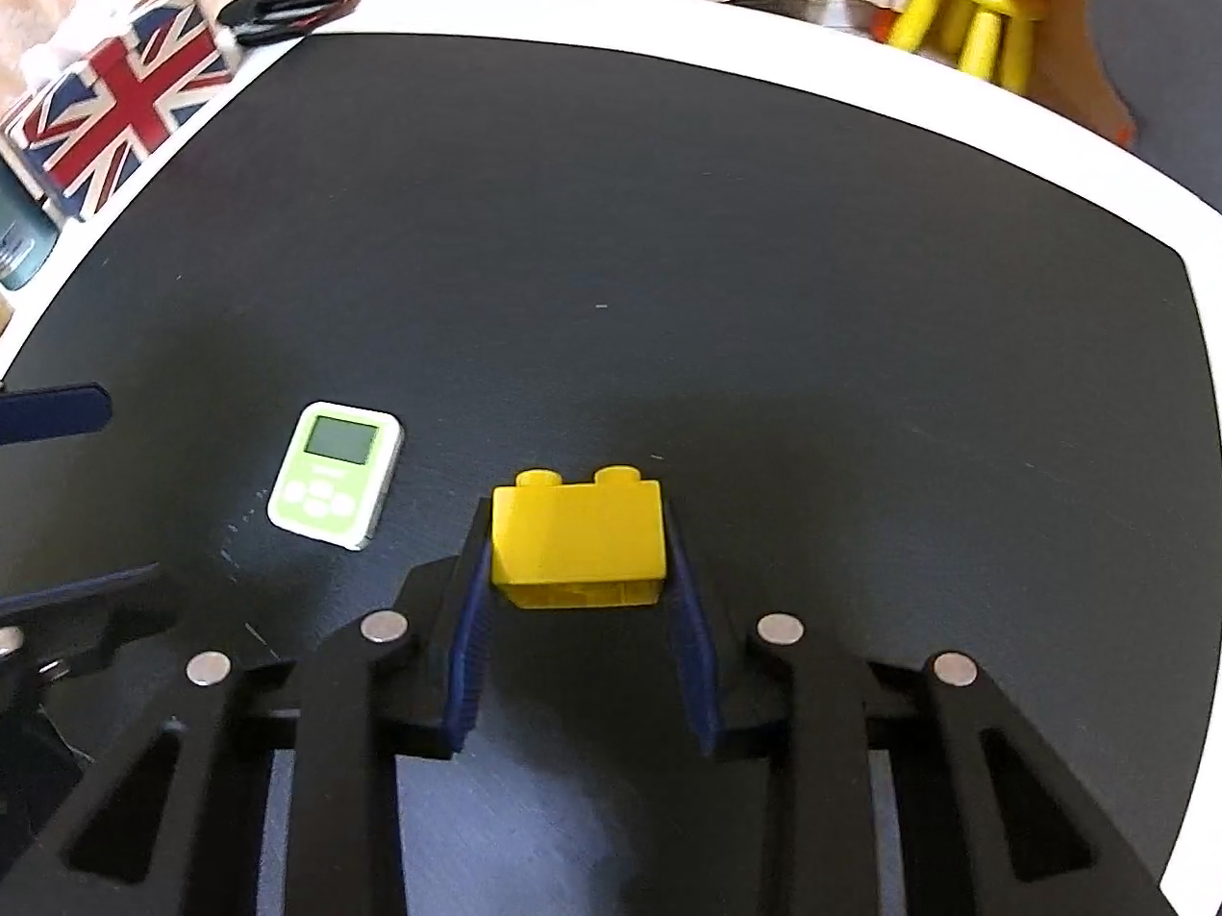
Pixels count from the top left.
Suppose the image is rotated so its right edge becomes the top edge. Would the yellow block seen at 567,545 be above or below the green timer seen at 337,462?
above
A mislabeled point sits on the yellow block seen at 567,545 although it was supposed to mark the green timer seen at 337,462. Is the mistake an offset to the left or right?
right
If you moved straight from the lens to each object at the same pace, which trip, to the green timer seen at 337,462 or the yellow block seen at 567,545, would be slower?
the green timer
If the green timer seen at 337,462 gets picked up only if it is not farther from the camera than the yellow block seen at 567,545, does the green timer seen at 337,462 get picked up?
no
